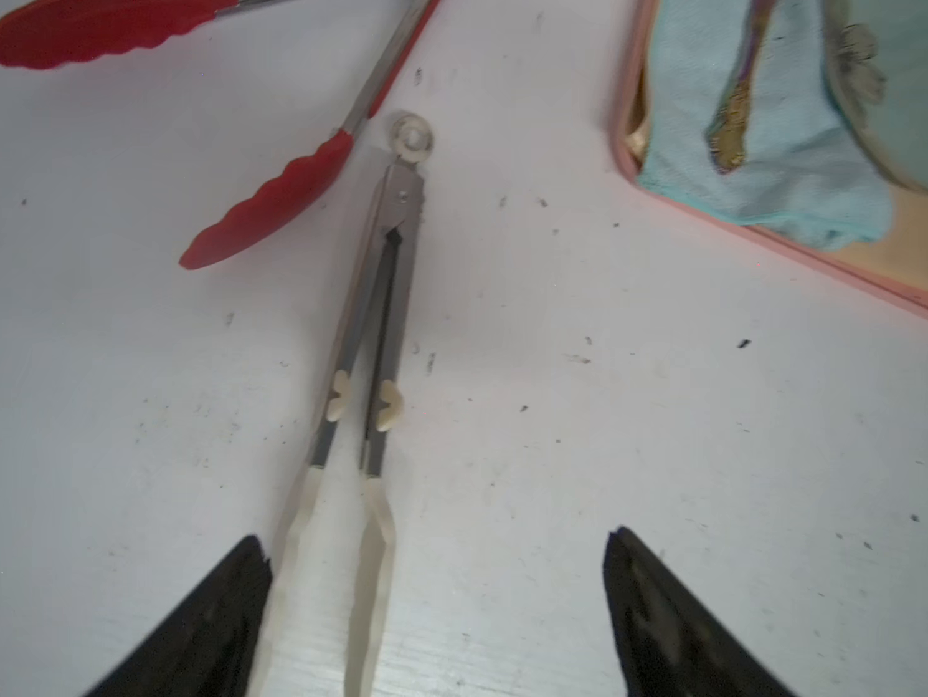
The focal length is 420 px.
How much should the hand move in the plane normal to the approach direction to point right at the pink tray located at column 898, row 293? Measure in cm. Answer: Move 31.5 centimeters right and 2.7 centimeters down.
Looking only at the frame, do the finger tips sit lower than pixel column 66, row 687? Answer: No.
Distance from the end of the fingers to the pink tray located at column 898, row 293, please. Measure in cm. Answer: The gap is 37.1 centimeters.
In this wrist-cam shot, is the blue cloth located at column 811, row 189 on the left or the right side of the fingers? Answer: Easy: right.
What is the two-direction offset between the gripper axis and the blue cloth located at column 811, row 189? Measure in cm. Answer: You'd move 21.9 centimeters right and 4.0 centimeters up.
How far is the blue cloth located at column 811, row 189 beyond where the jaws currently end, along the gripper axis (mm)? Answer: The blue cloth located at column 811, row 189 is 181 millimeters ahead.
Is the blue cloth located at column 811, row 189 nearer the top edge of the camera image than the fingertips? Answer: Yes.
